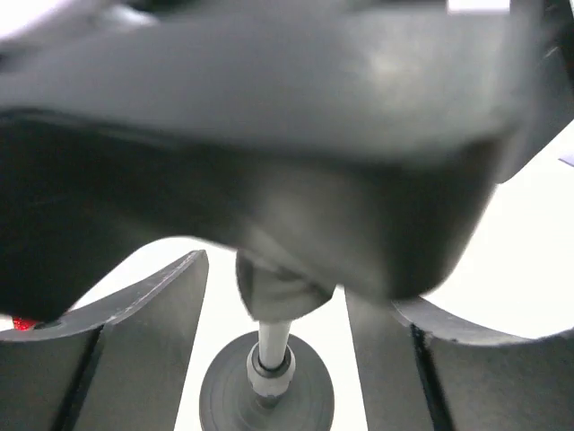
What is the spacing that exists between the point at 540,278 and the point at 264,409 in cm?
31.1

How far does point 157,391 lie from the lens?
0.098 m

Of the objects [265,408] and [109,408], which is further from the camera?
[265,408]

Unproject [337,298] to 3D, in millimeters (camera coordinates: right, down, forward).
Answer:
(51, 76, 342)

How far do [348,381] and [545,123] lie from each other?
0.239 m

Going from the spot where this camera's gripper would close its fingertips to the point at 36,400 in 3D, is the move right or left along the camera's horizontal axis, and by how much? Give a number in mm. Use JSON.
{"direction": "left", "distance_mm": 35}

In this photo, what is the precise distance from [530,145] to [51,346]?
247 mm

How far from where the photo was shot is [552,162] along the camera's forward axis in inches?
18.18

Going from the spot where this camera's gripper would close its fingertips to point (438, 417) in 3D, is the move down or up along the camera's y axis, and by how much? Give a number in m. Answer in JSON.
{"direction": "down", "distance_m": 0.019}

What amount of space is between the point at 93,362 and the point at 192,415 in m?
0.253

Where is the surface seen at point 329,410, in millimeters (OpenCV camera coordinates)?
(36, 157, 287)

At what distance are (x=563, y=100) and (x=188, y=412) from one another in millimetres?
336

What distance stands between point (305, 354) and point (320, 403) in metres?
0.041

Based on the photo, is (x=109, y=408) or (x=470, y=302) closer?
(x=109, y=408)

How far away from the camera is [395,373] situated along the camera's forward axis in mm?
79

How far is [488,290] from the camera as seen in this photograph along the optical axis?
0.356 metres

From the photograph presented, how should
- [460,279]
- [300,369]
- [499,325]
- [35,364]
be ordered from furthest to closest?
1. [460,279]
2. [499,325]
3. [300,369]
4. [35,364]

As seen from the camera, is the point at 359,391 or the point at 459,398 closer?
the point at 459,398

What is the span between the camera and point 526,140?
0.205 m

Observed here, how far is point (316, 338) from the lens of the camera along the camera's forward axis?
32.0 cm

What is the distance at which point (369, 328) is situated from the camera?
0.337 ft

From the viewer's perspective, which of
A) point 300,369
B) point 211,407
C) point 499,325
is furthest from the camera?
point 499,325

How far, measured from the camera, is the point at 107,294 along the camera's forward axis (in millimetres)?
331

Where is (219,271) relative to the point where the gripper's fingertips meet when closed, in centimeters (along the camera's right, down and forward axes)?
(-6.0, 3.4, 20.1)

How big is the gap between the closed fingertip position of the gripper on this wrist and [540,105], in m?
0.177

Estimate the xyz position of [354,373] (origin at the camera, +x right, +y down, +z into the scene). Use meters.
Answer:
(0.060, 0.134, 0.304)

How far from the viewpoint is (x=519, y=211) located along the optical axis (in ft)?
1.358
